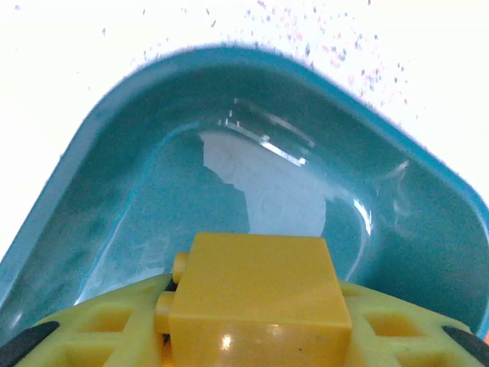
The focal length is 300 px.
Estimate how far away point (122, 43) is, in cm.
13.4
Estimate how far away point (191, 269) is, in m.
0.07
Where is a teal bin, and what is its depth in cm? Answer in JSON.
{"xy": [221, 139], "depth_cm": 14.7}
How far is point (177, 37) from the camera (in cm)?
14.0
